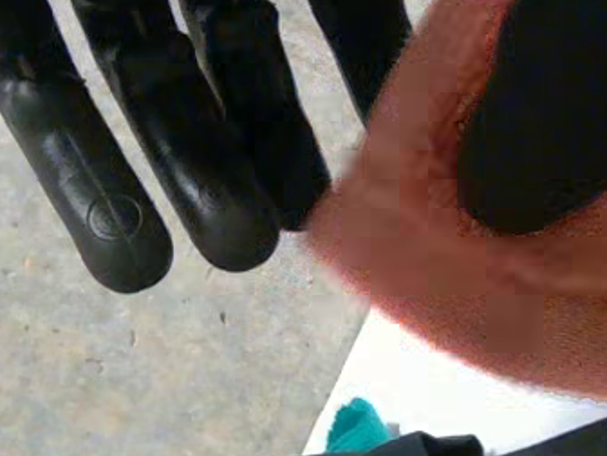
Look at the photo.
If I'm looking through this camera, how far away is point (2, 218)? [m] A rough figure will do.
Roughly 0.50 m.

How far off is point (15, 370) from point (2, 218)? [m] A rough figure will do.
Roughly 0.11 m.

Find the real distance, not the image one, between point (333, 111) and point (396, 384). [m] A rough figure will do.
Roughly 0.23 m.

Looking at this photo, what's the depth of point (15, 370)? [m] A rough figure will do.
Roughly 0.50 m.

